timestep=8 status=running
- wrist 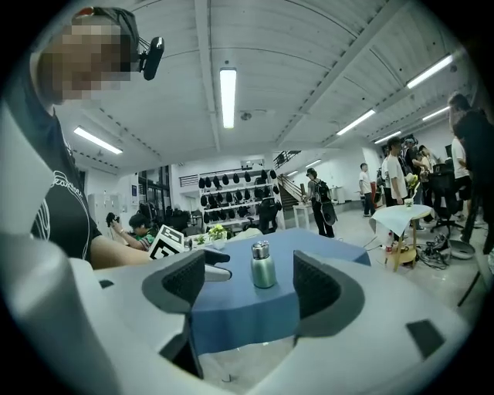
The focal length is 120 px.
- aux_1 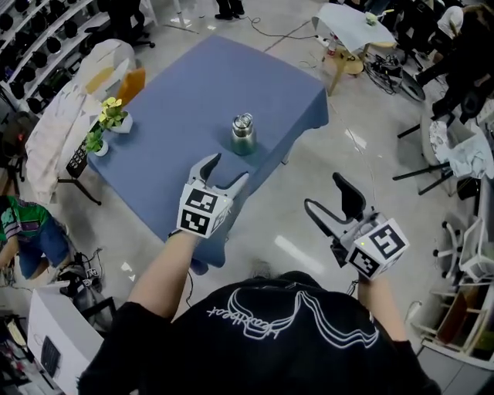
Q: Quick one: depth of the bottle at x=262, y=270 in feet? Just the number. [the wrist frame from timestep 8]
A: 1.0
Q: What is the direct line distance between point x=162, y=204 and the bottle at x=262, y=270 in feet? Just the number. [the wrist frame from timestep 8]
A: 22.0
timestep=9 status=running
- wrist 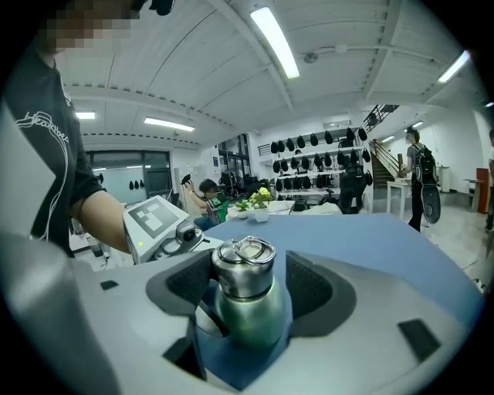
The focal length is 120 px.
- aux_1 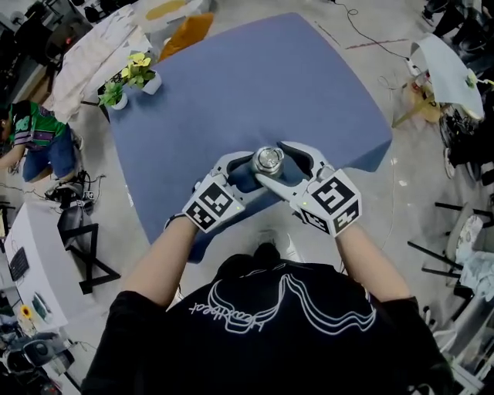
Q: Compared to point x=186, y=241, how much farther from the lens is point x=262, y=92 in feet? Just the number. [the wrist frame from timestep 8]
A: 4.5
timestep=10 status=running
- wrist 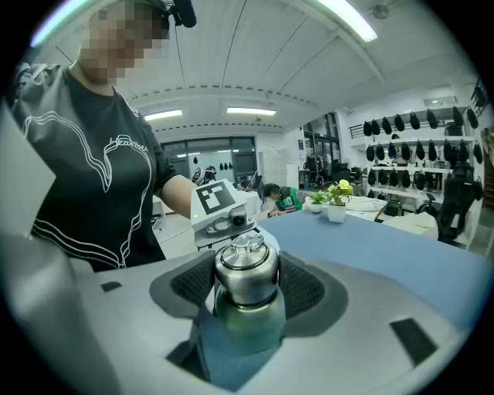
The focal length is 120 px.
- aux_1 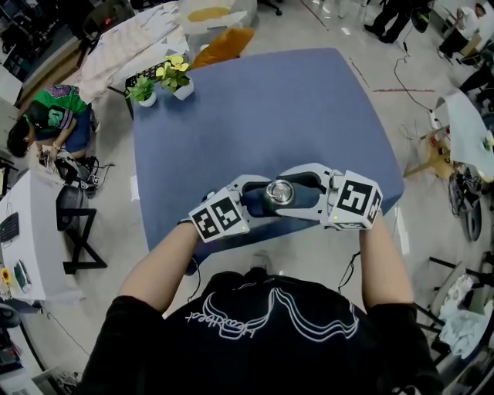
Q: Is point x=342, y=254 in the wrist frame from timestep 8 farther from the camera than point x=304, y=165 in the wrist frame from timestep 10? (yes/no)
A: no
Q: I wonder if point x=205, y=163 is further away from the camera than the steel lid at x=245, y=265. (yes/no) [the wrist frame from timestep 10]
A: yes
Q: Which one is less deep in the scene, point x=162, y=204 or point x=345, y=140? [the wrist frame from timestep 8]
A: point x=345, y=140
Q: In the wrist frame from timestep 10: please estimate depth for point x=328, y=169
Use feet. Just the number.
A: 16.3
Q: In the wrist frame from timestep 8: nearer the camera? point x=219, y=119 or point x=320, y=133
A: point x=219, y=119
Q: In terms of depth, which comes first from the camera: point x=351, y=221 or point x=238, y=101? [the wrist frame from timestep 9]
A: point x=351, y=221
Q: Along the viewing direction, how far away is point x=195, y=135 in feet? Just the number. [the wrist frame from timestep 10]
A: 12.1
